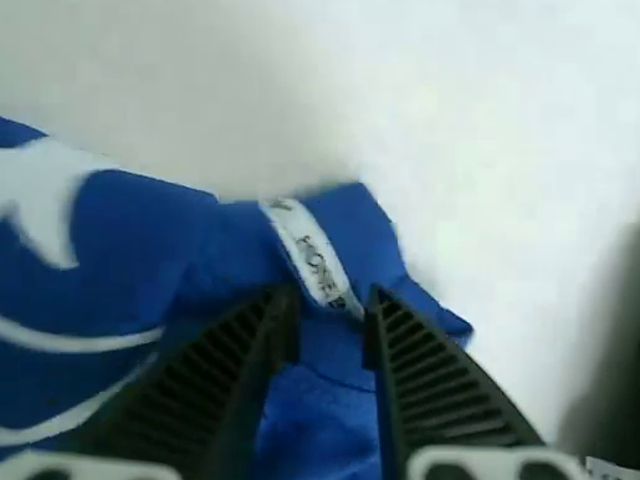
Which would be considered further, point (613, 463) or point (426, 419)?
point (613, 463)

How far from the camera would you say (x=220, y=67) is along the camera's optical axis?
0.439ft

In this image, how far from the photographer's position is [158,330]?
0.136 metres

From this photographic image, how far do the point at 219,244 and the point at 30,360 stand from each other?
2.04 inches

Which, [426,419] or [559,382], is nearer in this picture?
[426,419]

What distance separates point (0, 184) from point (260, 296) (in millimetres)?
64

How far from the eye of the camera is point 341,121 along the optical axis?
138 mm

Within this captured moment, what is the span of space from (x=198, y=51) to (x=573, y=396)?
0.441ft

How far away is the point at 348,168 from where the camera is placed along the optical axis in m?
0.140

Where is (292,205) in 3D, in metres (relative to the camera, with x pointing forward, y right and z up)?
(0.132, -0.006, 0.008)

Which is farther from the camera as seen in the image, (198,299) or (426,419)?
(198,299)

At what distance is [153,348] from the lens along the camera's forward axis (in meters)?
0.137

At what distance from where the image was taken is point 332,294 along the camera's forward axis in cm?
13.3

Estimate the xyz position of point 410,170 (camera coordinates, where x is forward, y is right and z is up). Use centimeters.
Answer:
(14.2, 2.3, 1.8)

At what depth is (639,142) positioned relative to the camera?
0.473 ft

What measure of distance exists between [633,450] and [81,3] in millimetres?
174

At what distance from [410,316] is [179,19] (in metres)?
0.086

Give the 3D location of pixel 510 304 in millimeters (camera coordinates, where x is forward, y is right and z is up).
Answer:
(150, 51, -17)

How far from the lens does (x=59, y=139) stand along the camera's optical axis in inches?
5.28

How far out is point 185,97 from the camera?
134mm

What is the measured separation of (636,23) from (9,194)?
15.7 cm
